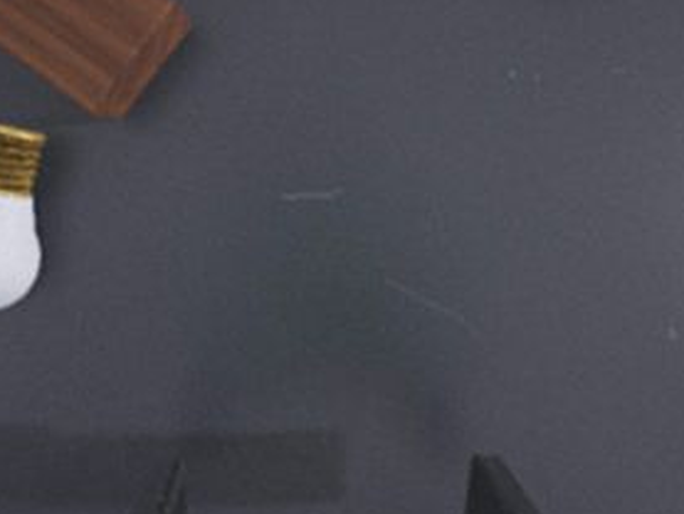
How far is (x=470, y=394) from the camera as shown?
147mm

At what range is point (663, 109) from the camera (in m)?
0.140

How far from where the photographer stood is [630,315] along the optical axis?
14.6 cm

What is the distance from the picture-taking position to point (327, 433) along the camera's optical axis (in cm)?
14.6

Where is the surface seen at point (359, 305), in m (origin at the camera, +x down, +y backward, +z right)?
(0.011, -0.142, 0.004)

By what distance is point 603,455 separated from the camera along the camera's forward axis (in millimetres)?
151

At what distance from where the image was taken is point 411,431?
0.147 meters

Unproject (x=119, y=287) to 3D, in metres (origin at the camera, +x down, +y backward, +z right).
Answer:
(0.007, -0.139, -0.051)

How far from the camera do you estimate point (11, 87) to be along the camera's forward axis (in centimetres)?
13.1

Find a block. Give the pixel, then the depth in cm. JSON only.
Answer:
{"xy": [80, 21], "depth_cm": 11.1}

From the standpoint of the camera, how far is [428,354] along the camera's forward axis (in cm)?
14.5
